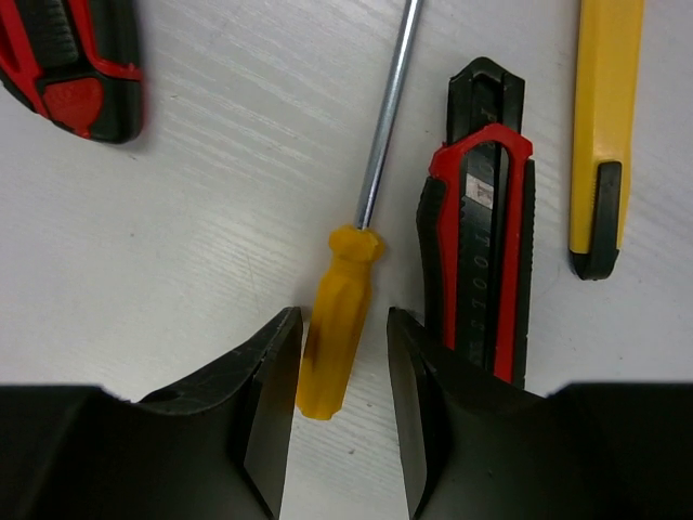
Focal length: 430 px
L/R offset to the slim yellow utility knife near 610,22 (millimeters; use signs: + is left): -68
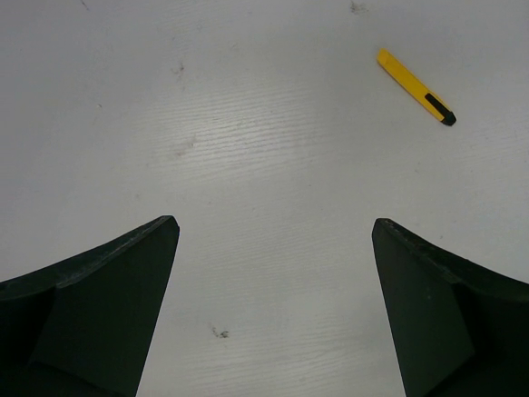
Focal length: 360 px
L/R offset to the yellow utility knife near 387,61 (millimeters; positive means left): -104
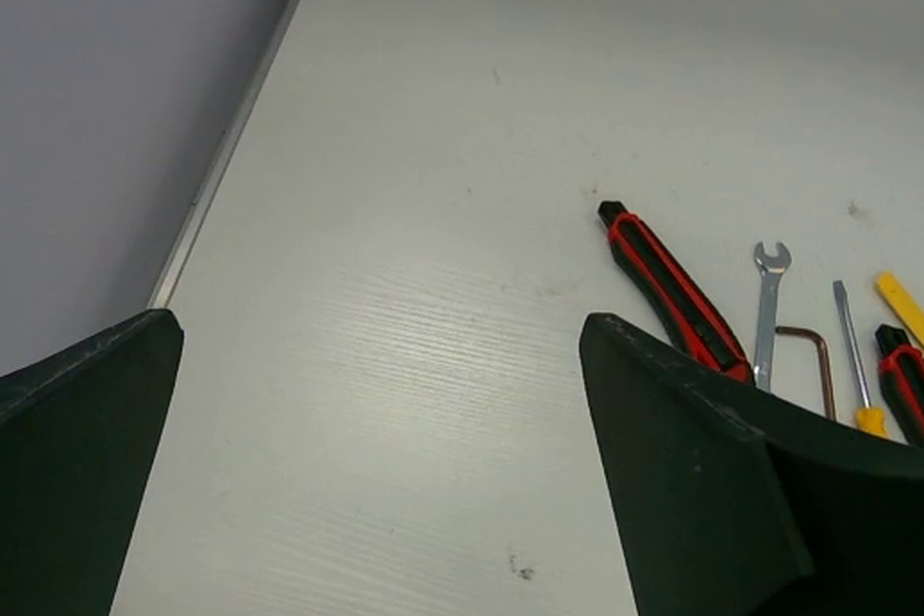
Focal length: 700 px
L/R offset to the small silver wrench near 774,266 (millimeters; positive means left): -268
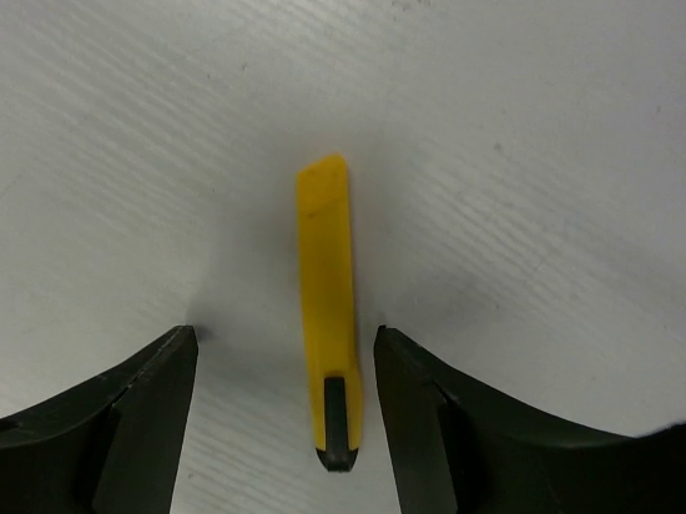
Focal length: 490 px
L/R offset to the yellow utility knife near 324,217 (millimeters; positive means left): -11
